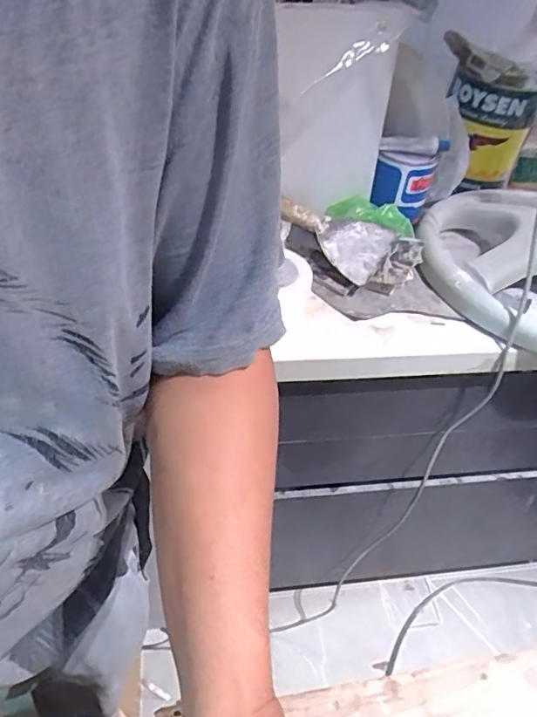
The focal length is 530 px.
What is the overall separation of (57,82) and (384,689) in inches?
21.17

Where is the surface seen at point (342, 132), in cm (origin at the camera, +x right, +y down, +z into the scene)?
(10.9, -33.4, 77.6)

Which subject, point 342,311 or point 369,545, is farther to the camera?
point 369,545

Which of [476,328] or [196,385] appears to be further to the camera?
[476,328]

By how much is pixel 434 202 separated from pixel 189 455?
753mm

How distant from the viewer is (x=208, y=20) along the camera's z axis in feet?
0.703

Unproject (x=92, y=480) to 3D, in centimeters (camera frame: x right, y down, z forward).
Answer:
(-10.7, 7.4, 31.9)

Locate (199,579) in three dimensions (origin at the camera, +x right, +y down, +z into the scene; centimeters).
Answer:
(-3.6, 11.5, 27.3)

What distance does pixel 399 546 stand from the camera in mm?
1119

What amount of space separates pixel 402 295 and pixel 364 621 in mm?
881

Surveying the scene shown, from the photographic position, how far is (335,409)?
760 millimetres

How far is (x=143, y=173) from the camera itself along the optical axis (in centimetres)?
23.5

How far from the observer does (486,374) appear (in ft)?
2.387

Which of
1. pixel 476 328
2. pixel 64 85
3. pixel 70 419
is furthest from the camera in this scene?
pixel 476 328

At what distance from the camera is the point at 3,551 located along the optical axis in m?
0.279

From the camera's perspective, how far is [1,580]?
287mm

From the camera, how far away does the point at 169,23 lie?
0.668 ft

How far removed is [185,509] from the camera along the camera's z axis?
0.969 feet

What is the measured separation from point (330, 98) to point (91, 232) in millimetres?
642

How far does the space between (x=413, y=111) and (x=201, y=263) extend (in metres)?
0.753

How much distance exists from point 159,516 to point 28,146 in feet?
0.688

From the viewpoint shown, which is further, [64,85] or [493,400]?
[493,400]

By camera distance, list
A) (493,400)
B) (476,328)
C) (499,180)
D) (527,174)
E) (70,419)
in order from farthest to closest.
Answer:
(527,174)
(499,180)
(493,400)
(476,328)
(70,419)
